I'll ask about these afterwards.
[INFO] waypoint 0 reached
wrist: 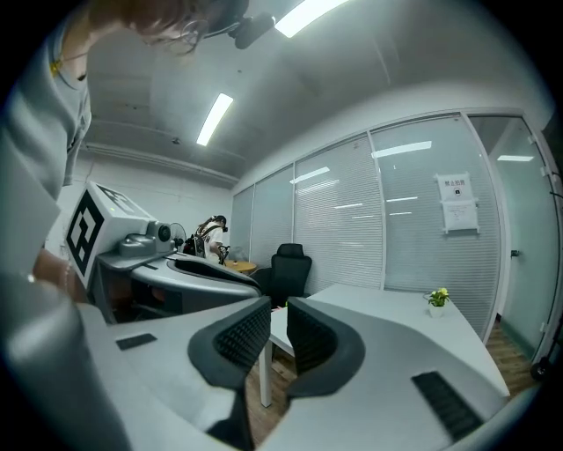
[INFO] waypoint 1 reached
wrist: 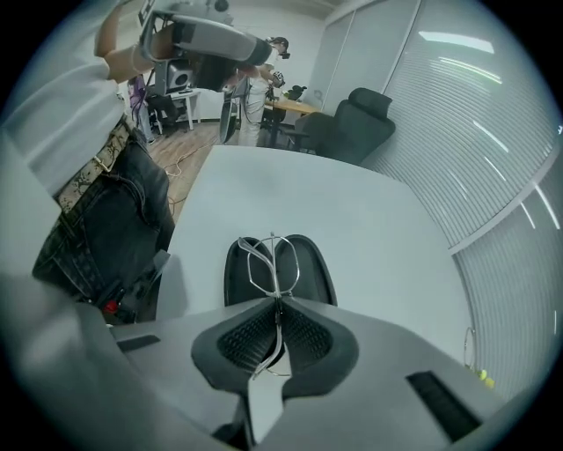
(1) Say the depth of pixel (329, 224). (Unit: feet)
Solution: about 0.9 feet
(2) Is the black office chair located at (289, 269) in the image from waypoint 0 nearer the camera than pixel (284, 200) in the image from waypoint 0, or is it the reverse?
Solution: the black office chair located at (289, 269) in the image from waypoint 0
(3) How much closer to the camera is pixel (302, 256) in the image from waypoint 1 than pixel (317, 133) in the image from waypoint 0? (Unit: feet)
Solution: 4.6 feet
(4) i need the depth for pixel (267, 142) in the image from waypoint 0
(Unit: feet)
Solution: about 7.9 feet
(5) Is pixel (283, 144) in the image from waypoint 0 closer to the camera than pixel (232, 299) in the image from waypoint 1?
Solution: no
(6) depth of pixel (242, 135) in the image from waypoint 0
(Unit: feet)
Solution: about 8.1 feet
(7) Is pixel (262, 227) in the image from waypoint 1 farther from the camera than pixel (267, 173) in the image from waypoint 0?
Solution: no
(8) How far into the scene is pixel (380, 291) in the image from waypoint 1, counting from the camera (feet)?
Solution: about 0.7 feet
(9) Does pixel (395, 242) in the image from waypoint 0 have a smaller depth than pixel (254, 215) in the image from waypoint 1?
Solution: no
